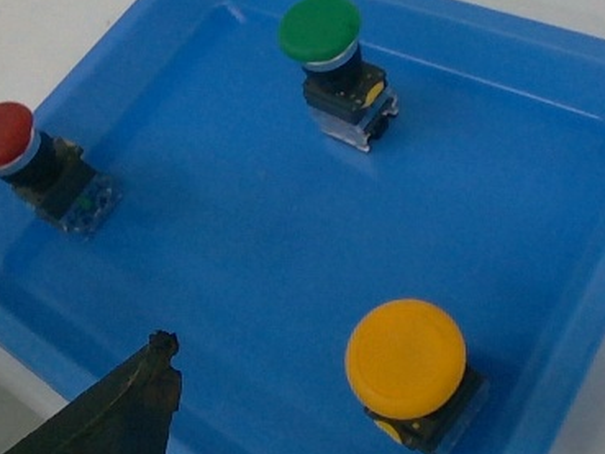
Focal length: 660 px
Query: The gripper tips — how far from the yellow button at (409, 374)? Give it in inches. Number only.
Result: 4.3
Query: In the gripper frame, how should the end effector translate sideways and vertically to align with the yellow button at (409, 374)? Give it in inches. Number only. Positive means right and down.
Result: [-0.1, 3.0]
